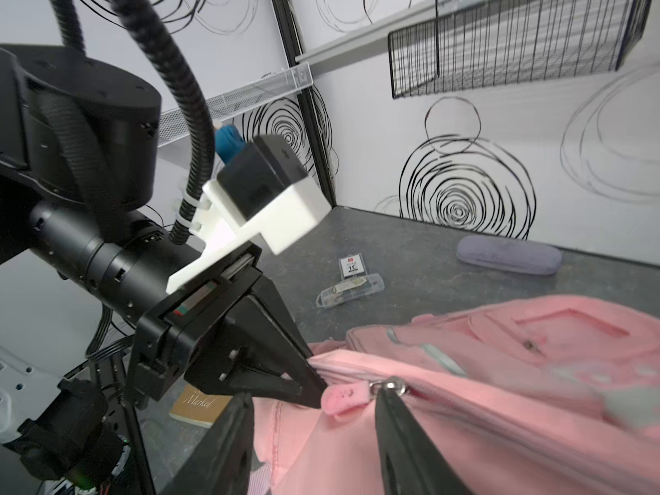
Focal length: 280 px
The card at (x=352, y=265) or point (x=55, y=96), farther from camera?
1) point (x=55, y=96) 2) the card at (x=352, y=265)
2

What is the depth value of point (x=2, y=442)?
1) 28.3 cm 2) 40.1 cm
1

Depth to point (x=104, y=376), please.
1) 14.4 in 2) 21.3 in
2

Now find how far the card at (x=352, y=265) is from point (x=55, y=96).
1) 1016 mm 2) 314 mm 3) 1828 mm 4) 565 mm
4

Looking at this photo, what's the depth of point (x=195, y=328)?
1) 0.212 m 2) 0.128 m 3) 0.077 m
2

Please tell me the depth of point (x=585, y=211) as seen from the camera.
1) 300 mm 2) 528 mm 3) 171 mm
2

